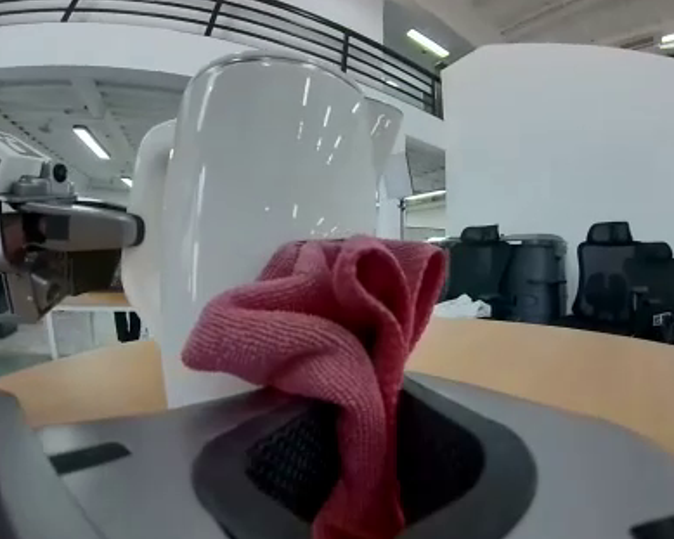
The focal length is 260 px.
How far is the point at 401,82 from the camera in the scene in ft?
9.82

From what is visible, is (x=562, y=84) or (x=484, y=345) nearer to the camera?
(x=484, y=345)

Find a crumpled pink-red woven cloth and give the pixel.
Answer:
(337, 324)

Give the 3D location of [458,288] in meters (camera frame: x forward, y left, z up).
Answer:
(2.190, -1.074, -0.187)

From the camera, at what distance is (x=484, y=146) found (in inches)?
104.50

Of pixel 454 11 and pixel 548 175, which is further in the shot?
pixel 454 11

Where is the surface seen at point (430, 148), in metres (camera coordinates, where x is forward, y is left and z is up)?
(3.176, -1.254, 1.646)

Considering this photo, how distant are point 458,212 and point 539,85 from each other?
181.0 cm

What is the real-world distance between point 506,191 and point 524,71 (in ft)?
4.80

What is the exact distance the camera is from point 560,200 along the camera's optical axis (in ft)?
6.44

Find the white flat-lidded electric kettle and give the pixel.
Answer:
[262, 177]

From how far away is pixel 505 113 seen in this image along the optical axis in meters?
2.34

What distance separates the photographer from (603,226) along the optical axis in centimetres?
134.2

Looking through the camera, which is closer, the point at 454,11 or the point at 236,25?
the point at 236,25

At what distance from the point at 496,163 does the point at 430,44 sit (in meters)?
4.00

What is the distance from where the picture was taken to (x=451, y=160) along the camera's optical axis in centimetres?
310.8

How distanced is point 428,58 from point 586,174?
5.05 m

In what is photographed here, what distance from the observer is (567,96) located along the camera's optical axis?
1.70 meters

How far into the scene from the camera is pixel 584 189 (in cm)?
173.9
